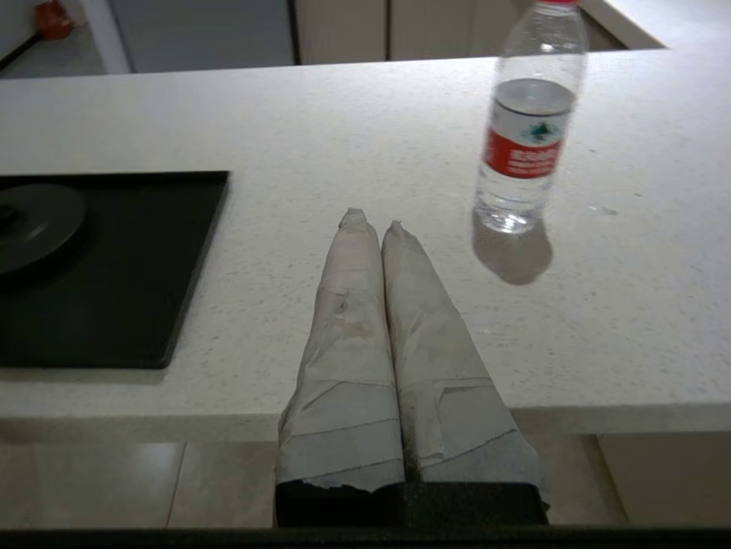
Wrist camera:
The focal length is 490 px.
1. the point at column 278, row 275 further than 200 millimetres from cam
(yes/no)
yes
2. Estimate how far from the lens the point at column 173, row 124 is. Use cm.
59.7 centimetres
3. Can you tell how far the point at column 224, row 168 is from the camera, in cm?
52.5 centimetres
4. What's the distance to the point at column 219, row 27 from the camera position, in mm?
1564 millimetres
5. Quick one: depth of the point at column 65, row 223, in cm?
43.5 centimetres
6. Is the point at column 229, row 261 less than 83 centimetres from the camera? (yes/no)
yes
